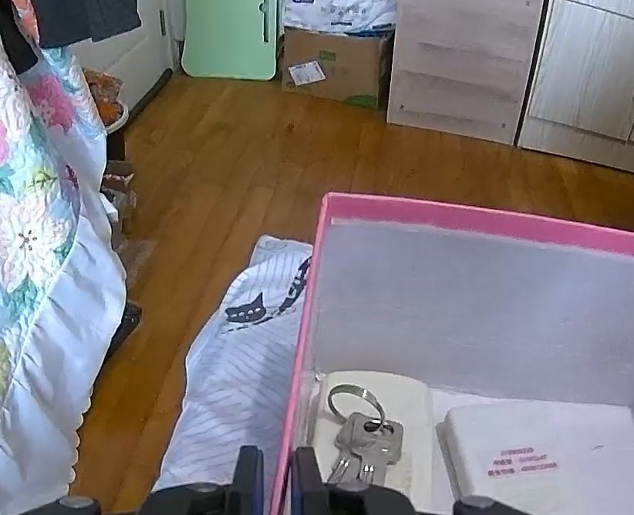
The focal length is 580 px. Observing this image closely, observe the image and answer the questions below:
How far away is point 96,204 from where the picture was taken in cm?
99.8

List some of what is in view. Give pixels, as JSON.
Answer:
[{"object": "pink box", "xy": [536, 221]}]

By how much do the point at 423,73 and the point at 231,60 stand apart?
2.691 feet

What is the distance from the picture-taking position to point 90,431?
38.44 inches

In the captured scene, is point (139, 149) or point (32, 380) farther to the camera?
point (139, 149)

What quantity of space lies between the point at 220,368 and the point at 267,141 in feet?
5.265

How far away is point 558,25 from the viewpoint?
160.2cm

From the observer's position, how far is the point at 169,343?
115.9 cm

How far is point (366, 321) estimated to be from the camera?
265 millimetres

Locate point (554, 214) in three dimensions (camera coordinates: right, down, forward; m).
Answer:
(0.709, -0.141, 1.614)

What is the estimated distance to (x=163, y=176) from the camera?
1.657 m

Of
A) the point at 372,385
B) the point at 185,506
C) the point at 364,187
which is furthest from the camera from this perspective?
the point at 364,187

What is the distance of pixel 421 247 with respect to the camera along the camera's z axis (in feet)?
0.795

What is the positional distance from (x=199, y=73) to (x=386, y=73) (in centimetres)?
79.6

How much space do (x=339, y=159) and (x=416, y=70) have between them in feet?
1.390

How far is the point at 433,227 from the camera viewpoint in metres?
0.237

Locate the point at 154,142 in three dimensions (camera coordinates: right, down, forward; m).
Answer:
(-0.527, -0.389, 1.824)

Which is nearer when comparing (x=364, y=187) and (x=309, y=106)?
(x=364, y=187)
